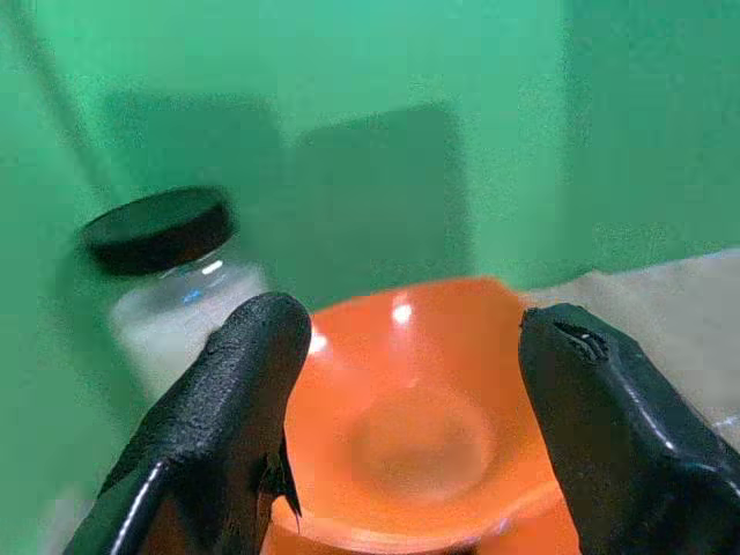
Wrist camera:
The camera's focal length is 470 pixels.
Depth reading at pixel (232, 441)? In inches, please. 2.4 in.
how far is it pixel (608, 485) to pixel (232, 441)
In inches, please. 2.1 in.
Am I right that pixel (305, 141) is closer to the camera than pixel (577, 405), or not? No.
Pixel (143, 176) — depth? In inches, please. 14.0 in.
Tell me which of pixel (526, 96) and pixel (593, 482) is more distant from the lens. Pixel (526, 96).
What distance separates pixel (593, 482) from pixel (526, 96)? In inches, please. 13.5 in.
